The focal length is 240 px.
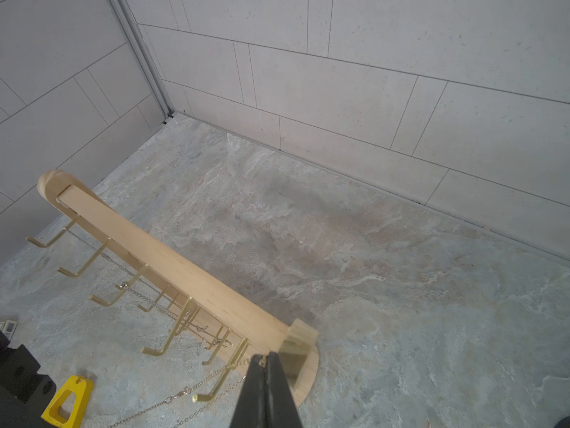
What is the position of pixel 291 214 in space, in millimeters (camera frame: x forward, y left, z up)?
(482, -10, -3)

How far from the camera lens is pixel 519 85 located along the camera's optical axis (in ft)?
1.038

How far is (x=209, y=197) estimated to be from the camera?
0.523 meters

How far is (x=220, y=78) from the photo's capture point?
1.801 ft

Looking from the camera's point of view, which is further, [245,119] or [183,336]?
[245,119]

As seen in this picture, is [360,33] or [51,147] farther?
[51,147]

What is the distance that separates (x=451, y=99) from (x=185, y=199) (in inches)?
19.49

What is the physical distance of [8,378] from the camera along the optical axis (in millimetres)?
140

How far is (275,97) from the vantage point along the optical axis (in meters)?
0.508

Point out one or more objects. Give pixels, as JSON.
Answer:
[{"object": "chain", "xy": [187, 391]}]

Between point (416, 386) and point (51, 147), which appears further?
point (51, 147)

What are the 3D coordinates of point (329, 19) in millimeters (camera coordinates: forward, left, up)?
(364, -61, 257)

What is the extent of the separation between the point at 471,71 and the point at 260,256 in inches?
14.91

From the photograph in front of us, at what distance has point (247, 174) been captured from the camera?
0.548 metres

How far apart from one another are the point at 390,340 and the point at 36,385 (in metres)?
0.396

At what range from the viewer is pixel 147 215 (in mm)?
508

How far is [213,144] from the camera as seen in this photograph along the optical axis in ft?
2.009

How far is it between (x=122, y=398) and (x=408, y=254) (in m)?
0.502
